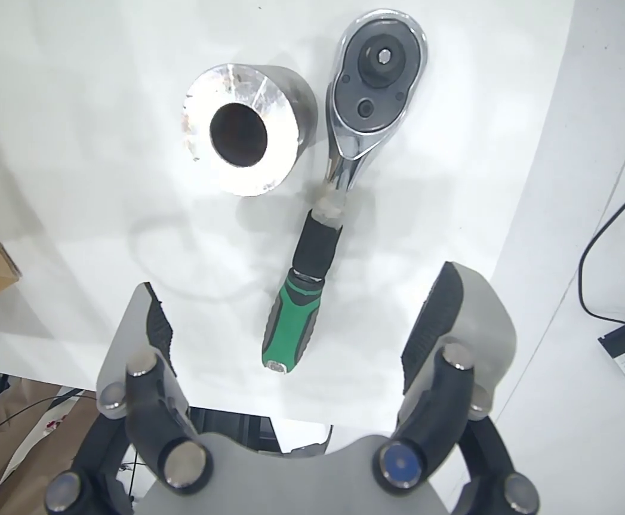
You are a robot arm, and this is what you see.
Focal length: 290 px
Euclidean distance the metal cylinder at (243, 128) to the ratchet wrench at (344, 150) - 4.0 cm
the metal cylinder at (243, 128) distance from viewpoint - 9.4 cm
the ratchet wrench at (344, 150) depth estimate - 11.3 cm
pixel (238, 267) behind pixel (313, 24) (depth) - 7.6 cm
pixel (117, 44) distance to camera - 12.5 cm
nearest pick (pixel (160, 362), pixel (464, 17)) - pixel (160, 362)
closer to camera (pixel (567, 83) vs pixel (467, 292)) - pixel (467, 292)
